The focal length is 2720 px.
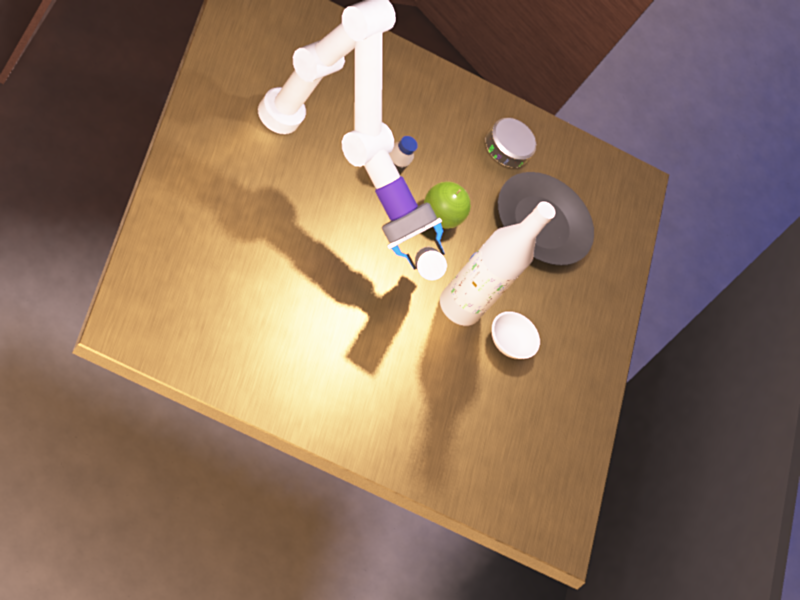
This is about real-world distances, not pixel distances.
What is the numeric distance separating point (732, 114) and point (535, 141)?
1.405 meters

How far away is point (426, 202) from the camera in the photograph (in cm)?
451.8

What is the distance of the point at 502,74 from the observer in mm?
5684

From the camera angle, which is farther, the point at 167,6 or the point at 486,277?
the point at 167,6

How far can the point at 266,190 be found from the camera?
4427mm

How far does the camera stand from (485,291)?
4.383m

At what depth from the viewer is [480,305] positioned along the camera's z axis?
4.415 metres

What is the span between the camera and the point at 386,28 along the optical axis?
168.32 inches

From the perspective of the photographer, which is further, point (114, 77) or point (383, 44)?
point (114, 77)

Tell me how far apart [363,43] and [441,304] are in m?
0.472

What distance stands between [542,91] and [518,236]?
1.383 metres

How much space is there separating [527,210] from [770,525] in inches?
27.52

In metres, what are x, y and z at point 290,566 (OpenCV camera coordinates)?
(-0.197, 0.480, 4.887)

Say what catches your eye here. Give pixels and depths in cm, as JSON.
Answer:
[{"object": "plate", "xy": [562, 230], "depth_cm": 466.7}, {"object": "bowl", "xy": [515, 335], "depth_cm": 449.9}]

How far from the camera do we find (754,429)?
462.5 cm

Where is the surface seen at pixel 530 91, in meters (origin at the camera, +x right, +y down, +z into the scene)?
(0.272, -0.434, 5.658)

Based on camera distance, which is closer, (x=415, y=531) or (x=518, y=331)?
(x=518, y=331)

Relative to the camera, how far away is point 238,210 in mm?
4380
